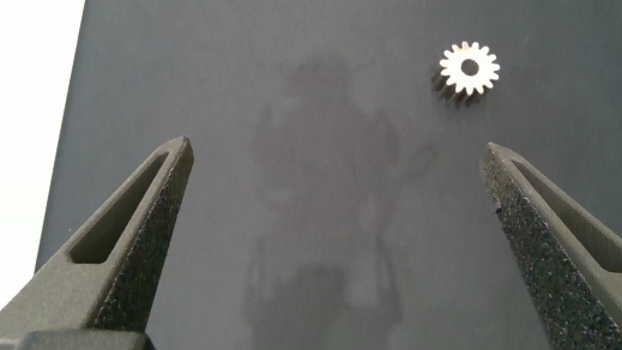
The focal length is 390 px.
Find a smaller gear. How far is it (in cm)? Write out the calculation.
Location: (465, 74)
Edges: (441, 61), (492, 83)
Size in pixels = √((492 − 441)² + (83 − 61)²) = 56 px
Real size ≈ 4.6 cm
Distance = focal length × real size ÷ size in pixels = 390 × 4.6 ÷ 56 = 32.0 cm
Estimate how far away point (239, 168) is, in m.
0.354
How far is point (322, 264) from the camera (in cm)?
33.2
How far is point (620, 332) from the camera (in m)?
0.068
